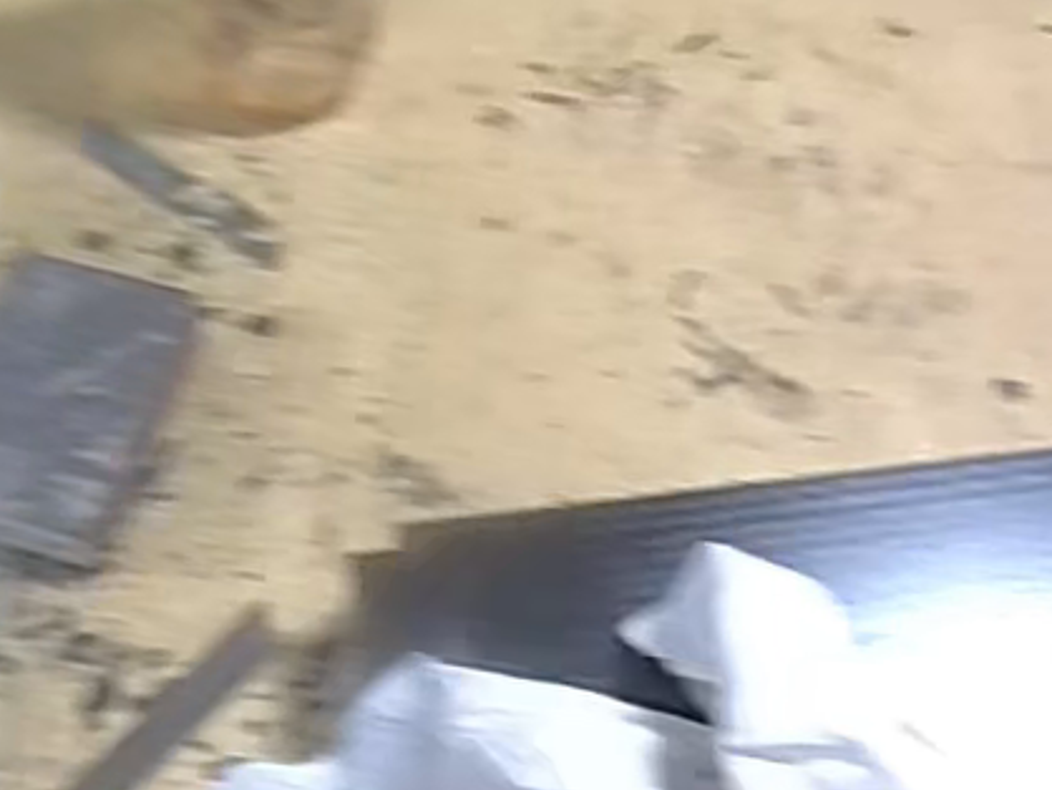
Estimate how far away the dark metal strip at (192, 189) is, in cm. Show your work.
Edges: (80, 133), (281, 254)
True size ≈ 8.9 cm
Size in pixels = √((281 - 80)² + (254 - 133)²) = 235 px
Focal length ≈ 1490 px
Depth = focal length · true size / size in pixels = 1490 · 8.9 / 235 = 56.4 cm
